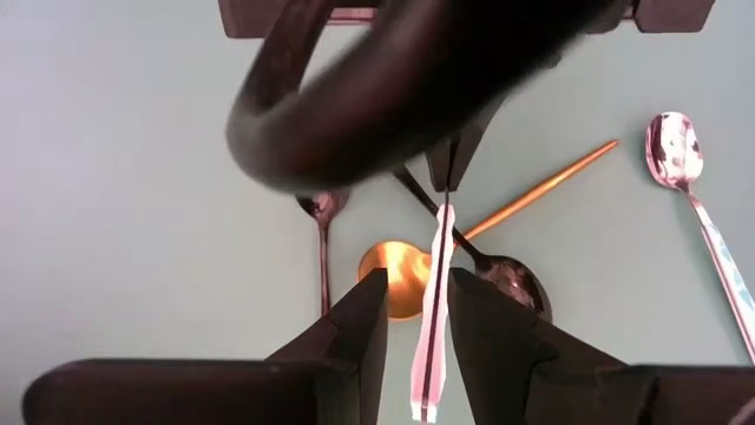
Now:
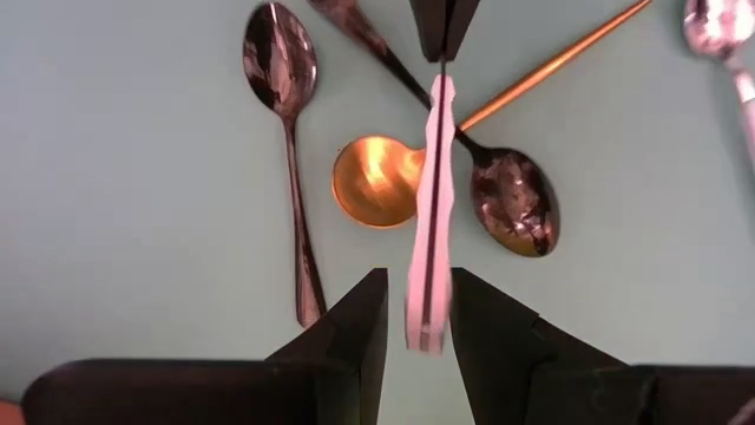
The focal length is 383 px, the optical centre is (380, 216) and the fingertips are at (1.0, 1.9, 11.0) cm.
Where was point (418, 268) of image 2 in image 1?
[425, 357]
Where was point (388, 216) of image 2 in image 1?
[402, 309]
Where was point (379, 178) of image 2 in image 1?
[396, 276]
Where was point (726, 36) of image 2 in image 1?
[679, 173]
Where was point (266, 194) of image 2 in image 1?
[299, 282]
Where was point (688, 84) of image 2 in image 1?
[654, 207]
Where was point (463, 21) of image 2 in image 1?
[463, 162]
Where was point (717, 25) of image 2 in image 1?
[672, 165]
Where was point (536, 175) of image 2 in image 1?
[529, 279]
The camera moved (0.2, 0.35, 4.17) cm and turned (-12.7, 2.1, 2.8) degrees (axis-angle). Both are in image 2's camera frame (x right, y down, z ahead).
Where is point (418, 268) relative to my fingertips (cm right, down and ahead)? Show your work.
Match in image 1: (425, 357)
Lens distortion: small
Without the rotation = (425, 357) rotated by (12.7, -2.1, -2.8) degrees = (413, 264)
Shift in x = 413 − 418 = -5 px, too small to triangulate
Depth by eye ≈ 10.6 cm
Right of the camera = (x − centre x) × depth ÷ focal length = (418 − 380) × 10.6 ÷ 383 = 1.1 cm
Down from the camera = (y − centre y) × depth ÷ focal length = (268 − 216) × 10.6 ÷ 383 = 1.4 cm
From the fingertips = (right, down, depth) − fingertips = (1.1, 1.4, 10.6) − (1.0, 1.9, 11.0) = (0.1, -0.5, -0.4) cm
Between the fingers? yes
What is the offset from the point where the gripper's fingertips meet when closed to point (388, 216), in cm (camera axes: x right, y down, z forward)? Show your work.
Match in image 1: (402, 309)
Lens distortion: small
Without the rotation = (402, 309) rotated by (12.7, -2.1, -2.8) degrees = (390, 221)
Shift in y = 221 − 216 = 5 px, too small to triangulate
Depth by eye ≈ 19.0 cm
Right of the camera = (x − centre x) × depth ÷ focal length = (388 − 380) × 19.0 ÷ 383 = 0.4 cm
Down from the camera = (y − centre y) × depth ÷ focal length = (216 − 216) × 19.0 ÷ 383 = 0.0 cm
From the fingertips = (right, down, depth) − fingertips = (0.4, 0.0, 19.0) − (1.0, 1.9, 11.0) = (-0.6, -1.9, 8.0) cm
Between the fingers? no
